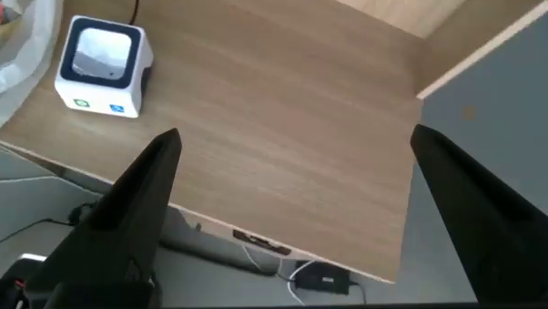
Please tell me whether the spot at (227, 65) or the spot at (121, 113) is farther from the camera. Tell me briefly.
Farther: the spot at (227, 65)
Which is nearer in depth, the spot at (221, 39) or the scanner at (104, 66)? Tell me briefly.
The scanner at (104, 66), I think.
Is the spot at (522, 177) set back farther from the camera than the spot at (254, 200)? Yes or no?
Yes
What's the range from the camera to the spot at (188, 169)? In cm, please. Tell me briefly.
About 42.7 cm from the camera.
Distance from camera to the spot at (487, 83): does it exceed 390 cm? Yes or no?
No
